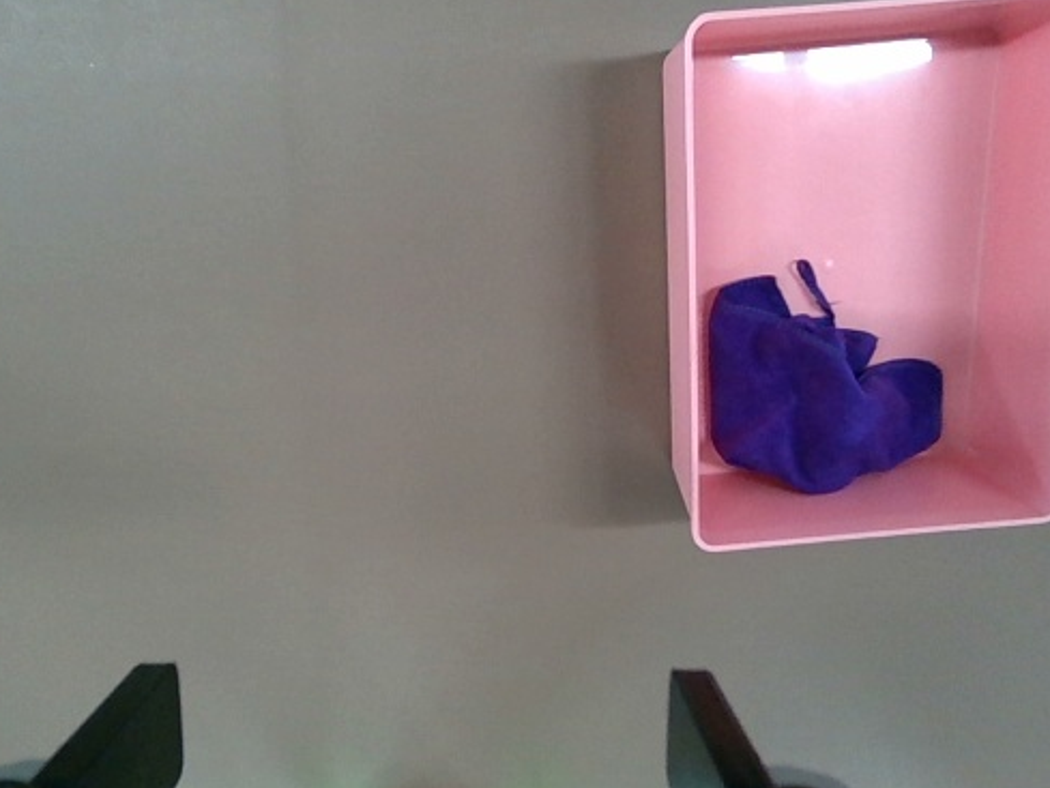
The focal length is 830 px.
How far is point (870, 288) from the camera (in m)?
0.58
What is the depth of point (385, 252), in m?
0.57
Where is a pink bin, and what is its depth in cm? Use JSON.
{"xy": [905, 144], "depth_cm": 55.5}
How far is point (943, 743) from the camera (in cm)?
69.6
